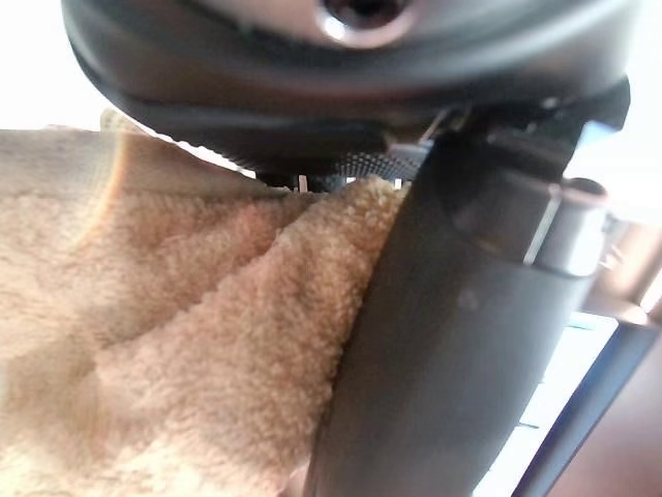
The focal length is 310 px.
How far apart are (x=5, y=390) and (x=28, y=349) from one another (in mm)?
12

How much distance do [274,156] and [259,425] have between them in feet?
0.21

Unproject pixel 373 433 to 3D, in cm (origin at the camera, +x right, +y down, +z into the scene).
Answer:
(0.6, 3.8, 7.0)

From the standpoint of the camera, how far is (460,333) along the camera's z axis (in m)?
0.06

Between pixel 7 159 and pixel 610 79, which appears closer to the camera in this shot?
pixel 610 79

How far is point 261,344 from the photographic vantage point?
0.247ft

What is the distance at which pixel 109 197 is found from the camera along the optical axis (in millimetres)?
72

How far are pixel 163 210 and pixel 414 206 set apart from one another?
57mm

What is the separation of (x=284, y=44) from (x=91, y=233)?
0.206 feet

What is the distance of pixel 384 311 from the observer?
67mm

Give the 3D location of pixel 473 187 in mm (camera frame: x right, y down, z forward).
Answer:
(22, -13, 54)

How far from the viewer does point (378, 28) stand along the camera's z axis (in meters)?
0.04

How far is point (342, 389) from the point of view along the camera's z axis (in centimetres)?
7.5

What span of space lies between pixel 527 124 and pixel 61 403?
0.11 meters

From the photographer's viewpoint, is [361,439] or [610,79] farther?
[361,439]

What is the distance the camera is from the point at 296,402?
0.08 m

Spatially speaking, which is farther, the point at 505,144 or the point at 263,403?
the point at 263,403

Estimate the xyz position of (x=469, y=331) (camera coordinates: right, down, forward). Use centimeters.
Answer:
(2.3, 1.3, 5.9)

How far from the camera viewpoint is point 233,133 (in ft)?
0.21

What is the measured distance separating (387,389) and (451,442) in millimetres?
16

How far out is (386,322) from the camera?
6.6 centimetres
